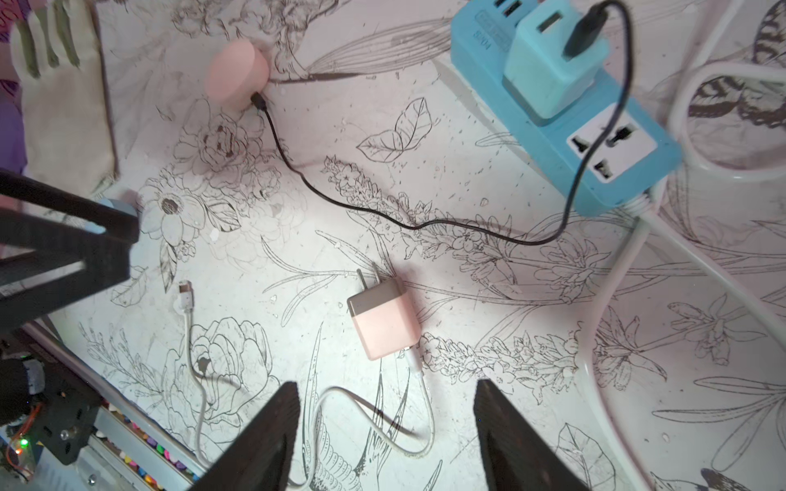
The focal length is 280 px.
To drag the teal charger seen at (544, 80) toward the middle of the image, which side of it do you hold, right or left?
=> left
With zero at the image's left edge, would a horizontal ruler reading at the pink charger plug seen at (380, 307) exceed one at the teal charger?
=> no
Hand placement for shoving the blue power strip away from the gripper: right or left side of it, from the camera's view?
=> left
